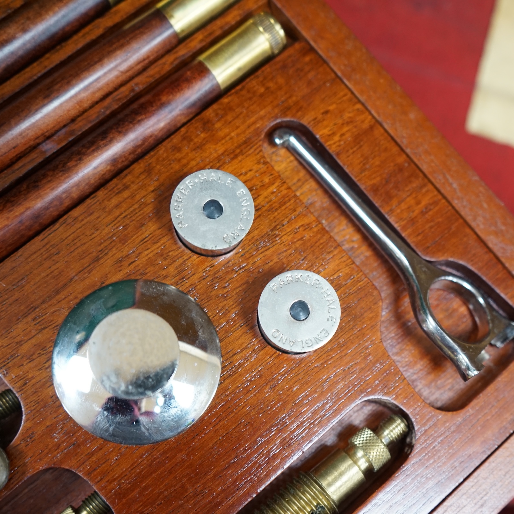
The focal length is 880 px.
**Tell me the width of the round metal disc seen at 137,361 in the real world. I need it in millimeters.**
46mm

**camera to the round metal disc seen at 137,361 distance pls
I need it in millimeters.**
221mm

